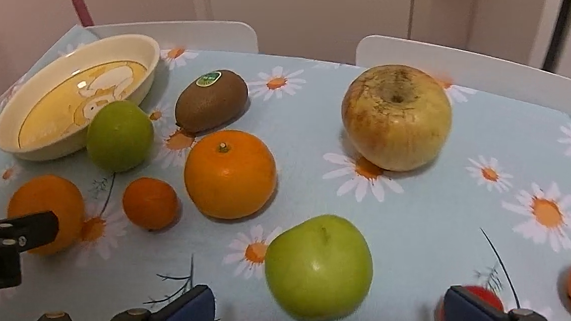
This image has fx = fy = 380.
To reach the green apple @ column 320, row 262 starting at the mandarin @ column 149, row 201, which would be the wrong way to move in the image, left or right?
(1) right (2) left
(2)
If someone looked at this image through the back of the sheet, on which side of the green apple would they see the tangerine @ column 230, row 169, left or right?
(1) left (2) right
(2)
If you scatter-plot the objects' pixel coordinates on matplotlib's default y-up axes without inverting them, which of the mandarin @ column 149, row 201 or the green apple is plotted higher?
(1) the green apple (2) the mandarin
(1)
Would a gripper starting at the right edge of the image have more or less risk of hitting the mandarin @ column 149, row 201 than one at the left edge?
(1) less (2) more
(1)
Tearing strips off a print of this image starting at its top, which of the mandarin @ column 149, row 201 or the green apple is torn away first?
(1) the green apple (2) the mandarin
(2)
